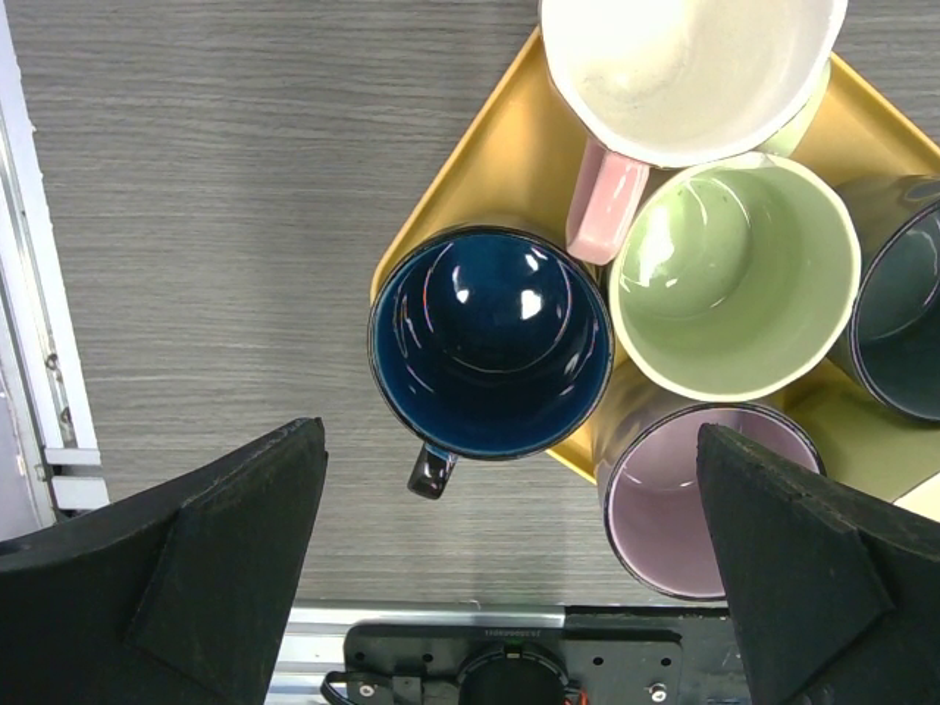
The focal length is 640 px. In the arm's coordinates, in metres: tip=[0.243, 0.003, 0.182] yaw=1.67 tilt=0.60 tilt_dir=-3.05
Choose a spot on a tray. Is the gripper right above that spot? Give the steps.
Tray: at (513, 162)
Going straight down, the gripper lands at: (513, 301)
Error right in the picture ≈ 0.000 m
Error up in the picture ≈ 0.064 m
Picture right, in the arm's axes = (cos(yaw), sin(yaw)) = (cos(1.67), sin(1.67)) = (-0.099, 0.995)
Picture up, in the arm's axes = (-sin(yaw), cos(yaw)) = (-0.995, -0.099)
Move = error right · picture right + error up · picture up = 0.000 · (-0.099, 0.995) + 0.064 · (-0.995, -0.099) = (-0.064, -0.006) m
New position = tip + move = (0.243, 0.003) + (-0.064, -0.006) = (0.179, -0.003) m
Length of the move = √((-0.064)² + (-0.006)²) = 0.064 m
Lined up (within 0.02 m)? 0.064 ≥ 0.02, so no
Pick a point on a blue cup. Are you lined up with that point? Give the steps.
Blue cup: at (491, 319)
Going straight down, the gripper lands at: (513, 301)
Error right in the picture ≈ -0.011 m
Error up in the picture ≈ -0.009 m
Picture right, in the arm's axes = (cos(yaw), sin(yaw)) = (cos(1.67), sin(1.67)) = (-0.099, 0.995)
Picture up, in the arm's axes = (-sin(yaw), cos(yaw)) = (-0.995, -0.099)
Move = error right · picture right + error up · picture up = -0.011 · (-0.099, 0.995) + (-0.009) · (-0.995, -0.099) = (0.010, -0.010) m
New position = tip + move = (0.243, 0.003) + (0.010, -0.010) = (0.253, -0.007) m
Length of the move = √(0.010² + (-0.010)²) = 0.014 m
Lined up (within 0.02 m)? 0.014 < 0.02, so yes
